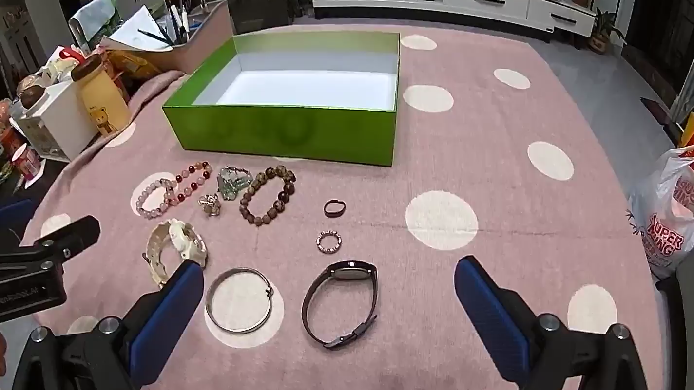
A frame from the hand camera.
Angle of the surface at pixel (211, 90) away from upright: 3°
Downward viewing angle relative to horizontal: 52°
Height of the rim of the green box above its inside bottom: 7.2 centimetres
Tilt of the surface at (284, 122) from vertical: 1°
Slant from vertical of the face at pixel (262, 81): 89°
